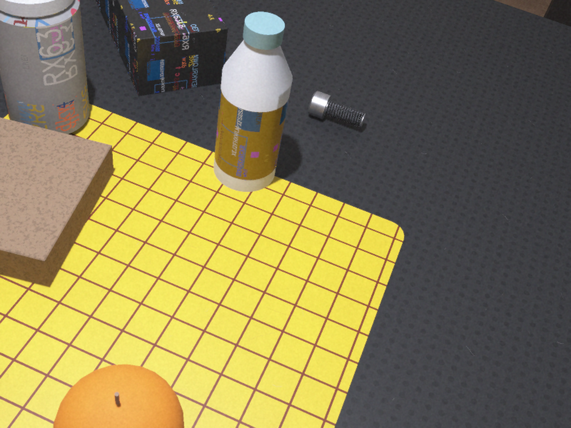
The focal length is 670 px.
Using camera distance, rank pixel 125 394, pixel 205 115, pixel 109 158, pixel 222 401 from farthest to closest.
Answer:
pixel 205 115 → pixel 109 158 → pixel 222 401 → pixel 125 394

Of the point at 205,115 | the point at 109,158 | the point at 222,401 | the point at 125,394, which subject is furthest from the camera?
the point at 205,115

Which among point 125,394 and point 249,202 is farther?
point 249,202

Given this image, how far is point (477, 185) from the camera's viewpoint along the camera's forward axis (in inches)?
25.28

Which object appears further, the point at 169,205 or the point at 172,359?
the point at 169,205

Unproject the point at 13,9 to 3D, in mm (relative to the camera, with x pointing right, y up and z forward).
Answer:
(-203, 153, 500)

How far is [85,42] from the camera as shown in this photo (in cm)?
70.1

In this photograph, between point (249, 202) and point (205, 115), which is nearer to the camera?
point (249, 202)

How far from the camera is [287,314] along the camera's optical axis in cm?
51.2

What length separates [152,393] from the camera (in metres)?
0.385

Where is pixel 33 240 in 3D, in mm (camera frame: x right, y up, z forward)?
(-182, -19, 483)

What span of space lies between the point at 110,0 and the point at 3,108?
156 mm

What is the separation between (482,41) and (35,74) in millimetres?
531

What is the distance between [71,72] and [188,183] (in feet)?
0.439

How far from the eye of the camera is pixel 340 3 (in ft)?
2.711

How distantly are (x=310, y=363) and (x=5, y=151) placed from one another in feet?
0.966

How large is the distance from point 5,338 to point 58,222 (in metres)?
0.090

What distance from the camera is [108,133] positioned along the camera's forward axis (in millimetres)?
615

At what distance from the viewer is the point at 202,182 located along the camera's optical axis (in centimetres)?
59.1

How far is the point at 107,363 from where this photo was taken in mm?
464

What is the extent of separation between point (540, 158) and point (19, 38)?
0.500 m

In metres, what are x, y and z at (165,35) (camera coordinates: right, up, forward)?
(-0.111, 0.165, 0.618)

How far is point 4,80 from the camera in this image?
0.559 metres
